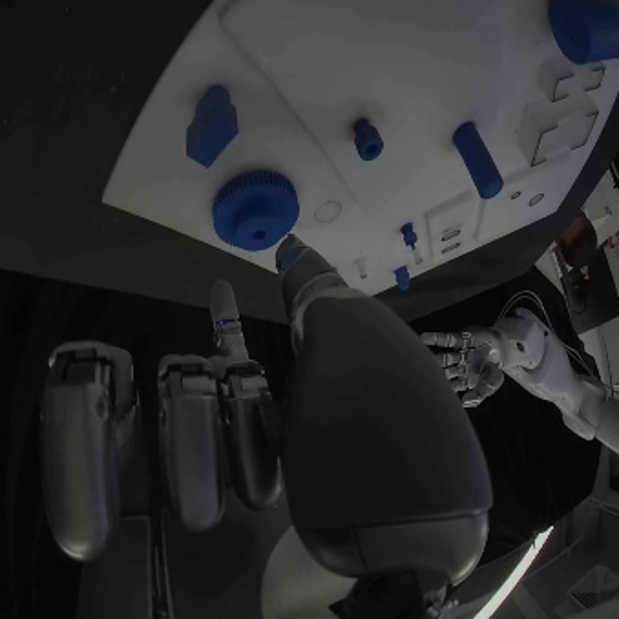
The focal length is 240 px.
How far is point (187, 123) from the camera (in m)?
0.10
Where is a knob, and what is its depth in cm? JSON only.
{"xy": [256, 210], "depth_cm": 14.7}
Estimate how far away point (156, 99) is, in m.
0.09
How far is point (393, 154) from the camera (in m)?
0.13
